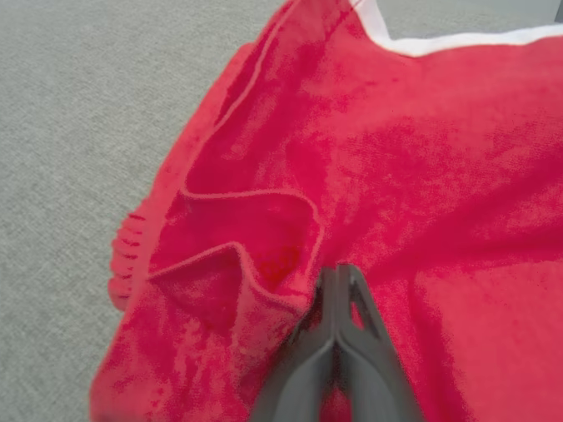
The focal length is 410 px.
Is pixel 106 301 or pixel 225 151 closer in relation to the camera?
pixel 225 151

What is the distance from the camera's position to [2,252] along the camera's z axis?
0.549 ft

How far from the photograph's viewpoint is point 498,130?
102 millimetres

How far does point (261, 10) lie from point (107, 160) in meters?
0.16

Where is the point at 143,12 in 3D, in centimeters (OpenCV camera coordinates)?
(-9.4, -13.6, 30.2)

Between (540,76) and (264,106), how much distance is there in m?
0.07

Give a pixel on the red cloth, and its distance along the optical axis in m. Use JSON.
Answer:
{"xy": [538, 238], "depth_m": 0.103}

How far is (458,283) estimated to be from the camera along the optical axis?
4.08 inches

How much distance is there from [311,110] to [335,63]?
0.02 m

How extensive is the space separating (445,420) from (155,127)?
0.575ft

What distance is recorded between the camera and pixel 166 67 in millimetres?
241

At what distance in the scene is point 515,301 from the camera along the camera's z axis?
0.10m

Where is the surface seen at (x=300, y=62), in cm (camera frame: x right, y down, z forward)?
(0.6, -4.3, 12.2)

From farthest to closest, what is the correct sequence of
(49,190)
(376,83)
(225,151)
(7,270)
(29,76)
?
(29,76), (49,190), (7,270), (376,83), (225,151)

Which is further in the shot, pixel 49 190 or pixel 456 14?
pixel 456 14

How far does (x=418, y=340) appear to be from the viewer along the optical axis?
0.10 meters

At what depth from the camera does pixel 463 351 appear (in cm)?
9.1

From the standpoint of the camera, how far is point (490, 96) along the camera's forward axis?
0.346ft
